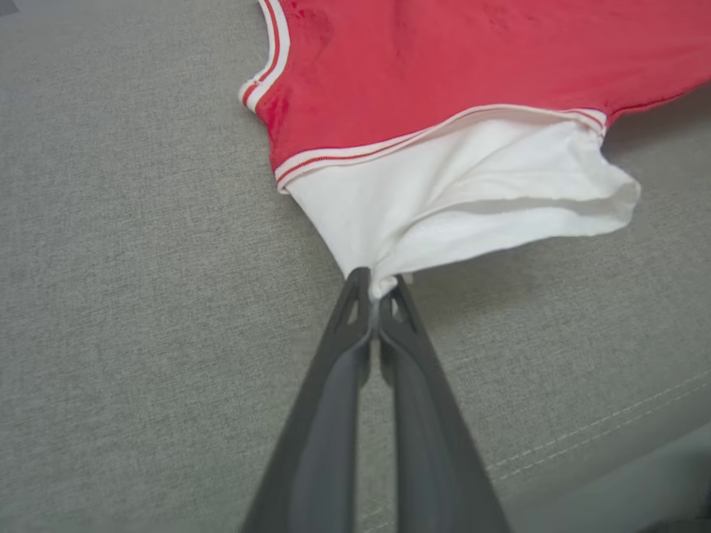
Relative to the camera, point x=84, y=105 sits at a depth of 23.4 cm.
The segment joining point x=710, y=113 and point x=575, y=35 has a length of 11.2 cm.
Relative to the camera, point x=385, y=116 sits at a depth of 21.0 cm.
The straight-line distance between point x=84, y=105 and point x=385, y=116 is 20.0 cm.
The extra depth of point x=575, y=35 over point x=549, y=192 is 12.7 cm.
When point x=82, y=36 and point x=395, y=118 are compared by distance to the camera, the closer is point x=395, y=118.
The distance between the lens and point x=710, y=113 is 23.8 cm.
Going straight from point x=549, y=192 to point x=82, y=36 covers 36.7 cm.
